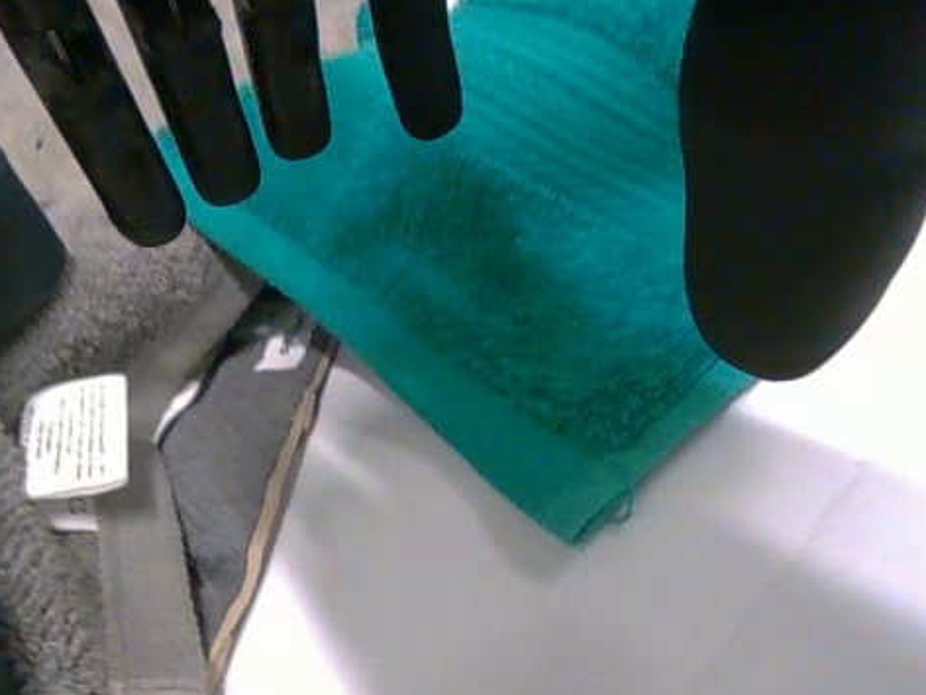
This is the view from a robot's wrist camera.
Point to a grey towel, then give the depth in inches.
[146, 625], 6.6 inches
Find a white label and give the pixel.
[77, 438]
